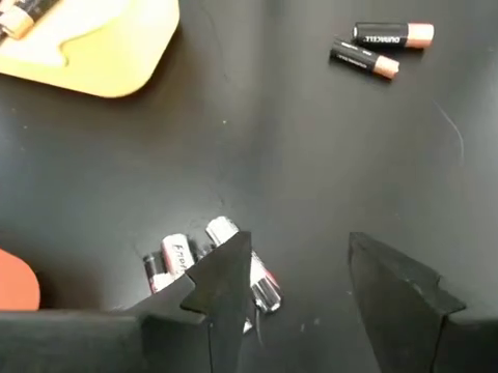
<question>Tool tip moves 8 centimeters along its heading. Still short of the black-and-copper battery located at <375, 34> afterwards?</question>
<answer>yes</answer>
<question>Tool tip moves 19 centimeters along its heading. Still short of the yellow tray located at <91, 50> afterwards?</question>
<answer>no</answer>
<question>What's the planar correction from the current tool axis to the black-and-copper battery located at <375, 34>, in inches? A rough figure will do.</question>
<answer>right: 2 inches and up: 3 inches</answer>
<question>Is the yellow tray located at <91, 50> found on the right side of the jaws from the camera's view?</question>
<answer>no</answer>
